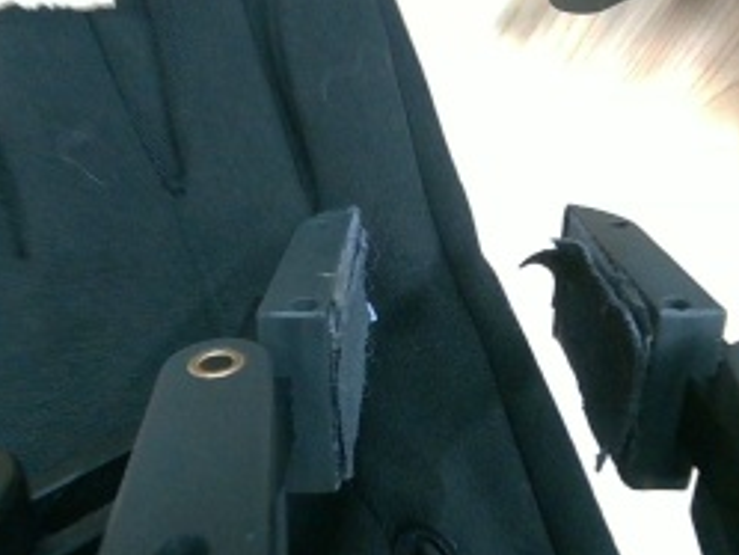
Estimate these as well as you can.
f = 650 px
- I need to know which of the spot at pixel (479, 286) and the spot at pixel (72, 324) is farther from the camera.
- the spot at pixel (479, 286)
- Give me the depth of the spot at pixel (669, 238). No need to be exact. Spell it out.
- one hundred seventy-five millimetres
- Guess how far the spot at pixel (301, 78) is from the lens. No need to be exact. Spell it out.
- one hundred fifty millimetres
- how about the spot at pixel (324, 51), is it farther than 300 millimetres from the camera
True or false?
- false
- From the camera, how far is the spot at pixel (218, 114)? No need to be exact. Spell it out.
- one hundred forty millimetres
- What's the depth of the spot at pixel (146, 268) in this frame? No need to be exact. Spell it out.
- one hundred twenty millimetres
